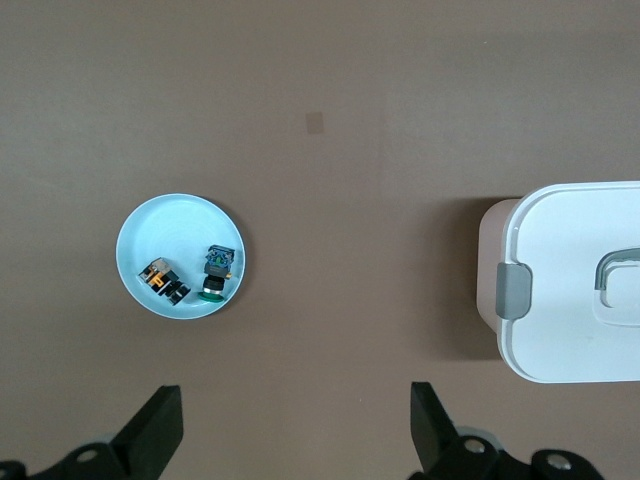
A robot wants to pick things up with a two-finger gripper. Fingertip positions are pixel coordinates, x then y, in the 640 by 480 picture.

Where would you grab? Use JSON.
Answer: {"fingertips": [[201, 270], [234, 299]]}

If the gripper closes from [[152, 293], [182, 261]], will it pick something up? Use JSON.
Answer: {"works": true}

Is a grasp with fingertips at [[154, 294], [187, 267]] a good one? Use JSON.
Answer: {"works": true}

